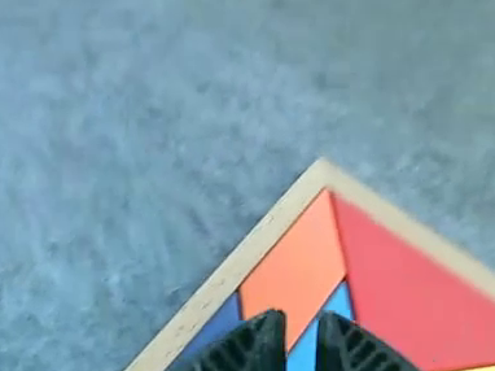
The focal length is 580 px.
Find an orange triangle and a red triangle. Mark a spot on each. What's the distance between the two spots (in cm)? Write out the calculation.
Orange triangle: pixel (301, 271), depth ≈ 19.4 cm
Red triangle: pixel (430, 314), depth ≈ 19.2 cm
Offset across the image ≈ 4.5 cm
Depth offset = 19.4 − 19.2 = 0.2 cm
Total distance = √(offset across the image² + depth offset²) = √(4.5² + 0.2²) = 4.5 cm
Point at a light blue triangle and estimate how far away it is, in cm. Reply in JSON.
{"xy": [303, 353], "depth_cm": 18.2}
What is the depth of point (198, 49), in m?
0.240
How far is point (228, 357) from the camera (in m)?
0.109
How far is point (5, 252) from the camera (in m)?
0.190
